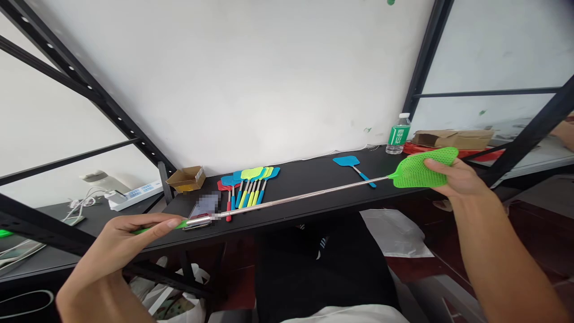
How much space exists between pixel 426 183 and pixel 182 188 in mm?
773

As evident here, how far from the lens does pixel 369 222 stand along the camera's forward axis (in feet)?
3.567

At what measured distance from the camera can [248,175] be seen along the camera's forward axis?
0.635 metres

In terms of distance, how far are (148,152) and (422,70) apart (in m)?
1.166

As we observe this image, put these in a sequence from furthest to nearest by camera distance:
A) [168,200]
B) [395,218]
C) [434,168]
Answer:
[395,218]
[168,200]
[434,168]

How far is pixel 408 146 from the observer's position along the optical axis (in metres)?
0.634

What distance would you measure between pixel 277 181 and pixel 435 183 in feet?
1.498

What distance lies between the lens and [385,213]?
3.681 ft

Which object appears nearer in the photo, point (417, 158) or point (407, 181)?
point (417, 158)

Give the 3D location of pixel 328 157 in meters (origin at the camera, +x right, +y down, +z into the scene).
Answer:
(0.202, -0.031, 0.756)

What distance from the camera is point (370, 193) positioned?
45.8 centimetres

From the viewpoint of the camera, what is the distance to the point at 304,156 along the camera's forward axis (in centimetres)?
75.2

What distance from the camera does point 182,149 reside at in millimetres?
635

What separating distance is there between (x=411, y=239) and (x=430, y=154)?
1.069 metres

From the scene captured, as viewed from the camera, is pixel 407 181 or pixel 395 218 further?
pixel 395 218

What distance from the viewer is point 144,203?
578 mm

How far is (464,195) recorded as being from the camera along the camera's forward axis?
24.7 centimetres

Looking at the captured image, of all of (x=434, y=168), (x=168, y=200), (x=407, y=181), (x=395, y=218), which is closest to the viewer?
(x=434, y=168)

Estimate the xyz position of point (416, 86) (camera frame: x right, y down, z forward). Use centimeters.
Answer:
(53.1, -41.9, 60.2)

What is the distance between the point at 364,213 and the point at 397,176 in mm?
1148

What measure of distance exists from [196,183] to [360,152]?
31.76 inches

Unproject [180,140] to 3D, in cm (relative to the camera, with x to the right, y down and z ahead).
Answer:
(-46.7, -12.3, 61.0)

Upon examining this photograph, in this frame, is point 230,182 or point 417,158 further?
point 230,182
